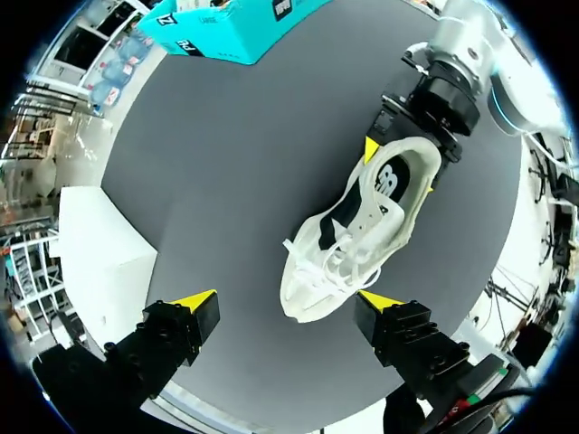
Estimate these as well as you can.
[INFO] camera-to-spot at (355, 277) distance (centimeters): 19.8
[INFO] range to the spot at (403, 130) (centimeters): 24.9
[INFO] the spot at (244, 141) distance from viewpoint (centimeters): 27.9
